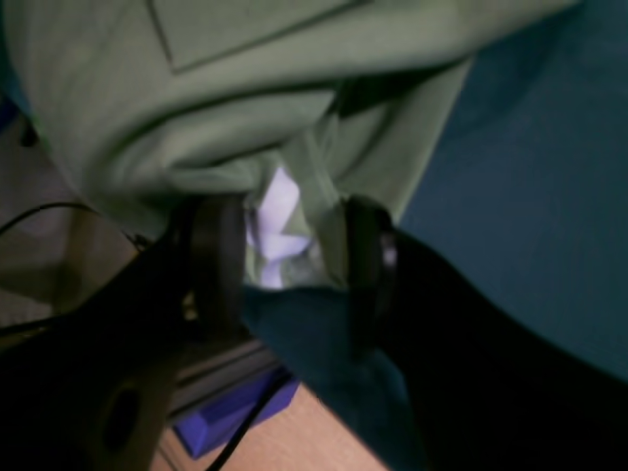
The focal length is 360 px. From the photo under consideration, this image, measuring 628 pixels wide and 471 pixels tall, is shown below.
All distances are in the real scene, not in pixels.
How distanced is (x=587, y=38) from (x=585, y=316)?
2.72 inches

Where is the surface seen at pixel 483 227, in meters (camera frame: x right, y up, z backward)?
(0.048, 0.002, -0.106)

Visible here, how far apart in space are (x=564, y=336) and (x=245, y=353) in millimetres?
232

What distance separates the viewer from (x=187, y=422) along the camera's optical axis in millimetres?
265

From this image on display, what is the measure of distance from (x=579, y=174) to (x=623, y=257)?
0.074 feet

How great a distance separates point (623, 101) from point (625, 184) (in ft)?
0.07

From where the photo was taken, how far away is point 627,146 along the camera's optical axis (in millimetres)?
90

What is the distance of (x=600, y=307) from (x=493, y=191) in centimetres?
3.9

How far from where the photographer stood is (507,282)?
0.10 m

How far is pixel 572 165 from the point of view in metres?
0.10

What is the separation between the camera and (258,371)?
311 mm

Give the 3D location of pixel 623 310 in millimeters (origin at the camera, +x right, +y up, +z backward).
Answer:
(75, -18, -92)

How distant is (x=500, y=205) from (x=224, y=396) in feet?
0.85

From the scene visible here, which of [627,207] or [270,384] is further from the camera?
[270,384]

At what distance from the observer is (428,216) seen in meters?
0.11

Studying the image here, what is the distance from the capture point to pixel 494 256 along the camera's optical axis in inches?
4.12

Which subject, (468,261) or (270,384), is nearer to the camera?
(468,261)

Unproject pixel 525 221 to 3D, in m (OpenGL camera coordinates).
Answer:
(0.057, 0.004, -0.101)

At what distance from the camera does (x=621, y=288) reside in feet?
0.30

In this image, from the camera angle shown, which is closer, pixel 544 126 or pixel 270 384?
pixel 544 126

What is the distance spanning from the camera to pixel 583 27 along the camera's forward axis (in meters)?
0.09
